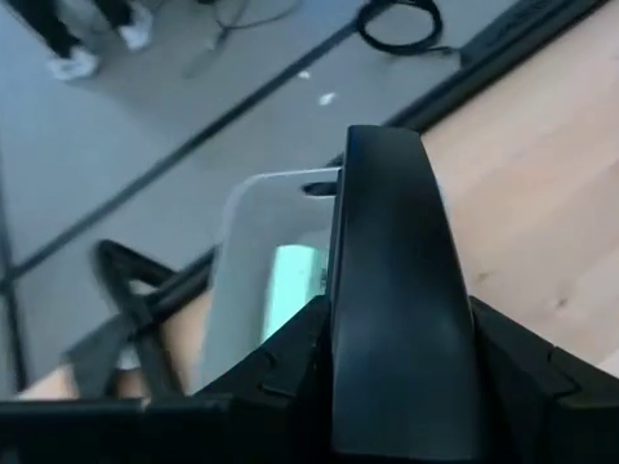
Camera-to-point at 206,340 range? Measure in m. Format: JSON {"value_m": 0.24}
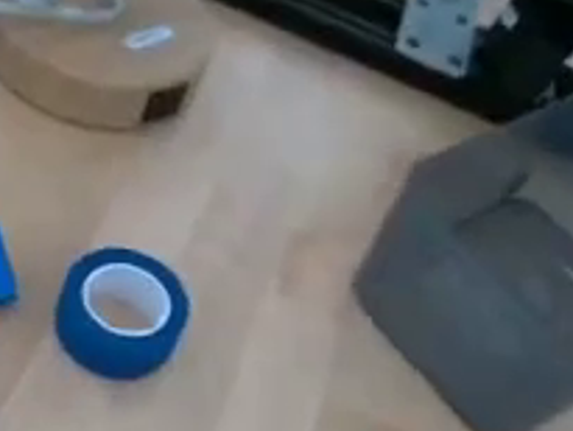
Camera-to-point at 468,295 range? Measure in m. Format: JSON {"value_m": 0.46}
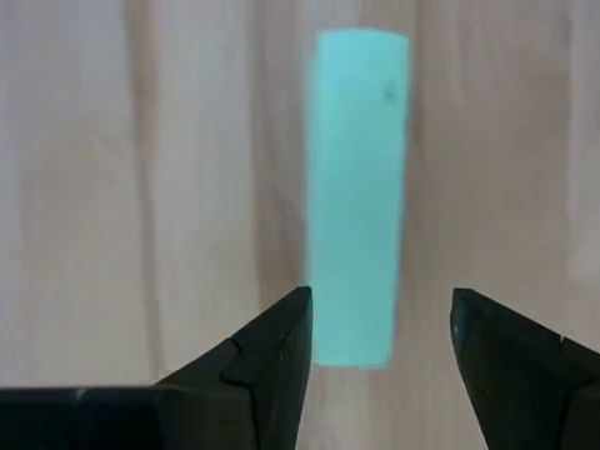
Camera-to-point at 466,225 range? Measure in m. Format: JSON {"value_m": 0.17}
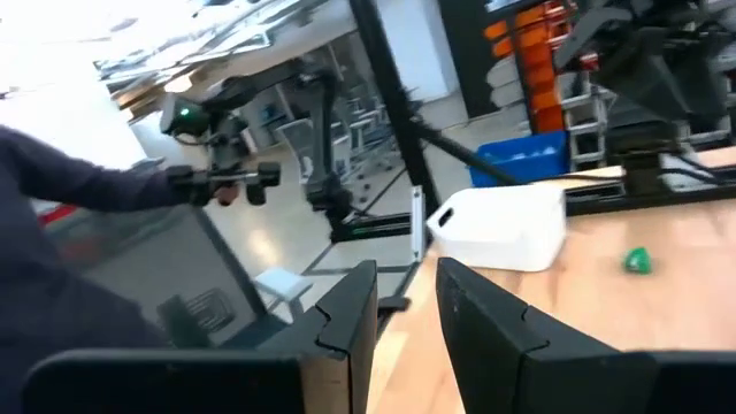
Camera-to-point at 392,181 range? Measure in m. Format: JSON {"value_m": 4.08}
